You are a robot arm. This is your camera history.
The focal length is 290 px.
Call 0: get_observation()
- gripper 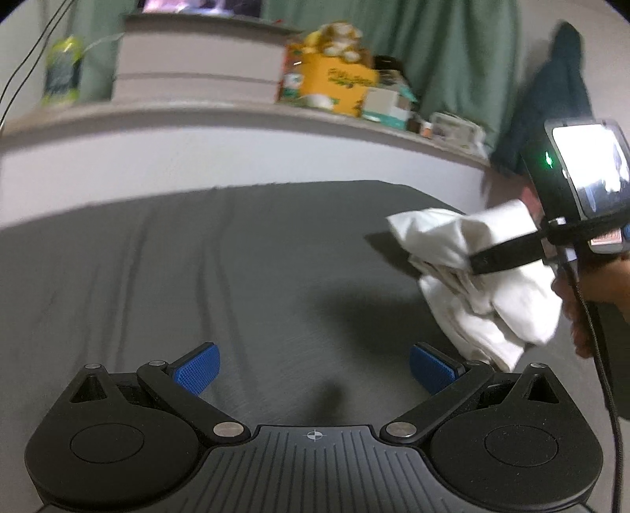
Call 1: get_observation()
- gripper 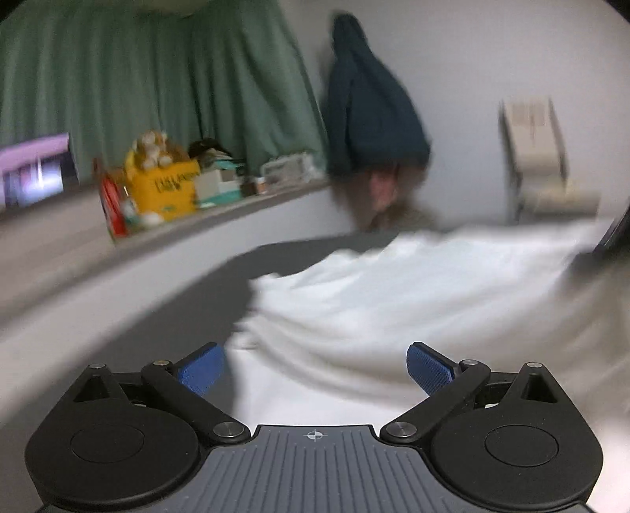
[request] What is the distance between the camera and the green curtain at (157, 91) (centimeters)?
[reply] Roughly 121.9 centimeters from the viewpoint.
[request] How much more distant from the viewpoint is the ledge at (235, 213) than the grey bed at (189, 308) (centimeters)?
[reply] Looks like 33.4 centimeters.
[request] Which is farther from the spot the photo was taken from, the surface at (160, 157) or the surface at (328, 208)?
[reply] The farther one is the surface at (328, 208).
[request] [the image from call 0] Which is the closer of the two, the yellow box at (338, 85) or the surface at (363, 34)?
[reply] The yellow box at (338, 85).
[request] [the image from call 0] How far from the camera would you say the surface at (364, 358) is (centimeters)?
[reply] Its depth is about 23.1 centimeters.
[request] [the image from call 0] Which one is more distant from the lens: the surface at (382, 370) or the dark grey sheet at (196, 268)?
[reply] I'd go with the dark grey sheet at (196, 268).
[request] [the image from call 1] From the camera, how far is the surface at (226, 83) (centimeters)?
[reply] Around 138.2 centimeters.
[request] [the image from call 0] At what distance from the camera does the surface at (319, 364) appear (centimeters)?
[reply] Its depth is about 21.8 centimeters.
